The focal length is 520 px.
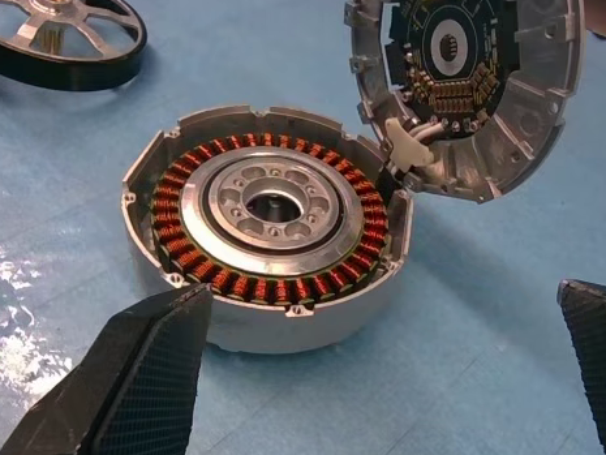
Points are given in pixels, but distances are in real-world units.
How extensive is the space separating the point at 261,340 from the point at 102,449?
0.095 meters

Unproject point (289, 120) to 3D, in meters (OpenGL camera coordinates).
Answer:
(-0.005, 0.042, -0.205)

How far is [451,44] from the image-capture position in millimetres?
155

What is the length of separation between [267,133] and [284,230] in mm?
51

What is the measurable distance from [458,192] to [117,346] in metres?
0.119

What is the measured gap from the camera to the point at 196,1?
33.9 cm

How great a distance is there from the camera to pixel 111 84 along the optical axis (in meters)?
0.250

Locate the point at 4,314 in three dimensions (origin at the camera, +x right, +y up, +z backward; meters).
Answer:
(-0.095, -0.028, -0.169)

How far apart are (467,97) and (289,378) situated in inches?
4.09

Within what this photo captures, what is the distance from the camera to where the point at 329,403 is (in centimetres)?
16.1

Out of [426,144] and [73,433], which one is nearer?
[73,433]

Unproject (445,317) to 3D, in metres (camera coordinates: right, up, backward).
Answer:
(0.053, -0.034, -0.189)

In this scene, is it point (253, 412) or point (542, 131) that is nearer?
point (542, 131)

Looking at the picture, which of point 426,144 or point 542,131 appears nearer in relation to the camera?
point 542,131

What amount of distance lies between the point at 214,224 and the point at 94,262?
51mm

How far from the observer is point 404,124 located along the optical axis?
0.178 meters

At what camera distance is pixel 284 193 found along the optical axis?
18.7 cm

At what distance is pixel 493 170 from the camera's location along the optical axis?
0.148 m

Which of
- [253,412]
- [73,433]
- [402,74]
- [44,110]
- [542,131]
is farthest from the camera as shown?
[44,110]

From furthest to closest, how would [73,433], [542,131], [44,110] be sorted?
1. [44,110]
2. [542,131]
3. [73,433]

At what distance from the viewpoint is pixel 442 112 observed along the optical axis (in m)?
0.166

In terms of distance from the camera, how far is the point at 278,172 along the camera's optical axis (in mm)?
188

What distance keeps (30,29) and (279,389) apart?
0.190 meters
